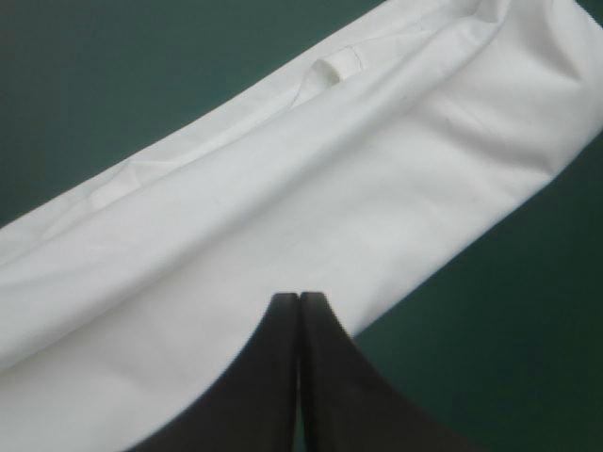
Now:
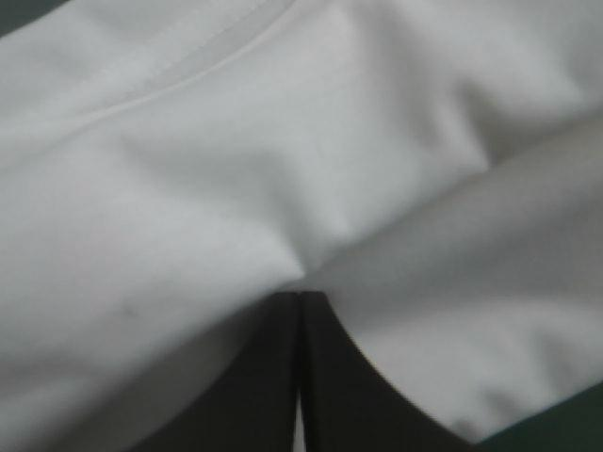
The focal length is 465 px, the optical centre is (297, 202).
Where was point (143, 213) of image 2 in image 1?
[218, 200]
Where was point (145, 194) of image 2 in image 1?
[219, 193]
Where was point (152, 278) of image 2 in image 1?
[221, 225]
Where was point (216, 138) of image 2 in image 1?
[247, 170]
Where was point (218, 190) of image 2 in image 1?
[248, 192]
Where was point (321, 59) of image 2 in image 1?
[293, 137]
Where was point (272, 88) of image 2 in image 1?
[272, 149]
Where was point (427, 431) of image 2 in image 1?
on the gripper
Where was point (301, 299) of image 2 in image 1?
on the gripper
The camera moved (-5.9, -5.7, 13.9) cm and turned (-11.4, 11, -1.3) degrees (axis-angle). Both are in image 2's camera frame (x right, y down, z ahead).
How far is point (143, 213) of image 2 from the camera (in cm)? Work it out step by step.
Same point in image 1: (218, 200)
Lens distortion: small
Corrected for the turn = (218, 200) rotated by (11.4, -11, 1.3) degrees = (120, 100)
Shift in y = 100 - 213 = -113 px
Pixels from centre = 100 - 202 = -102 px
Depth = (focal length × move down - pixels from centre × move ahead) / shift = (465 × (-5.7) - (-102) × 13.9) / (-113) = (-2650.5 - (-1417.8)) / (-113) = -1232.7 / (-113) = 10.9 cm
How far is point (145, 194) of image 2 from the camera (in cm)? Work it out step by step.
Same point in image 1: (219, 193)
Lens distortion: small
Corrected for the turn = (219, 193) rotated by (11.4, -11, 1.3) degrees = (121, 92)
Shift in y = 92 - 194 = -102 px
Pixels from centre = 92 - 202 = -110 px
Depth = (focal length × move down - pixels from centre × move ahead) / shift = (465 × (-5.7) - (-110) × 13.9) / (-102) = (-2650.5 - (-1529)) / (-102) = -1121.5 / (-102) = 11.0 cm
